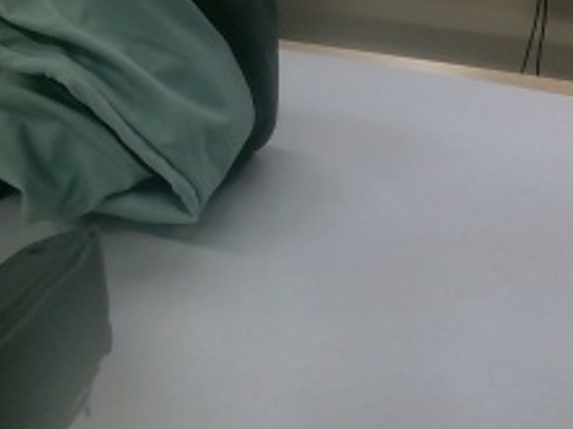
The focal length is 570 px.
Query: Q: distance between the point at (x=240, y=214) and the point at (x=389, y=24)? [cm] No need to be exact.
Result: About 146 cm.
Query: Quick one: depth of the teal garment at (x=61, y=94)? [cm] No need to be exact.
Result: About 22 cm.
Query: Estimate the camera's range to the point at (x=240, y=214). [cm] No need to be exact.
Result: Its depth is about 29 cm.
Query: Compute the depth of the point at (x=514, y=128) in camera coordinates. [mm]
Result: Approximately 358 mm.
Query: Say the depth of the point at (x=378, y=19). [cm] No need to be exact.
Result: 162 cm.
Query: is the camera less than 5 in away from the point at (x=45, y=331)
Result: Yes
